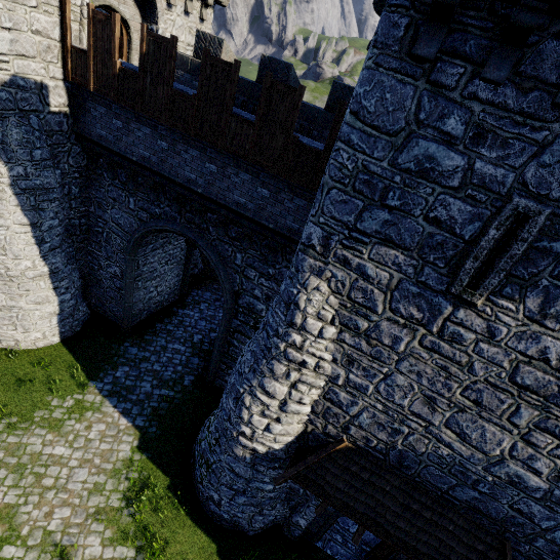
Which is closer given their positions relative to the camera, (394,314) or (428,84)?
(428,84)

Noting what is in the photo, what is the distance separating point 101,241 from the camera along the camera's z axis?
1459cm

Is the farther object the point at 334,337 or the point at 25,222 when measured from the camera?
the point at 25,222

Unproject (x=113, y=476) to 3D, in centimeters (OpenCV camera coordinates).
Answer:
(-547, 649, 1086)

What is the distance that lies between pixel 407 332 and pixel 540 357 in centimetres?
225

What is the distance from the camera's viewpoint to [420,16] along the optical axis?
15.4 feet

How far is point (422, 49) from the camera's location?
4672 millimetres

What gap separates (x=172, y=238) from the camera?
16127mm

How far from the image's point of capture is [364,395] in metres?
7.56

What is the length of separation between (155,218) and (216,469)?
903 centimetres

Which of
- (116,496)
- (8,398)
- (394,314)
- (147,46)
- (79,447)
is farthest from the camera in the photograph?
(8,398)

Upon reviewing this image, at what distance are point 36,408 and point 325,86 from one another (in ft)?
188

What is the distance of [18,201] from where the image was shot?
11.4 meters

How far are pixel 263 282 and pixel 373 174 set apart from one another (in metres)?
6.66

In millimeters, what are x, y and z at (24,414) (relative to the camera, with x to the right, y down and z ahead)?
(-8933, 4745, 11733)

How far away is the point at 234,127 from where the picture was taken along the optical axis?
30.3 ft

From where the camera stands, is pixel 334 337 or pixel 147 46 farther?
pixel 147 46

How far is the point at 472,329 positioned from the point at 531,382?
1443mm

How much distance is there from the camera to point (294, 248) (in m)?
10.2

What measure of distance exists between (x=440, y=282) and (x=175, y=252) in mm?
13881

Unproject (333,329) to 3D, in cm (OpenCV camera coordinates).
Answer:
(121, 111, 720)

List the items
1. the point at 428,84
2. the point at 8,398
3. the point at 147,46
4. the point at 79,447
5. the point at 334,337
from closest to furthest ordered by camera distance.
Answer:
the point at 428,84 → the point at 334,337 → the point at 147,46 → the point at 79,447 → the point at 8,398

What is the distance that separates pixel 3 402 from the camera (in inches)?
468
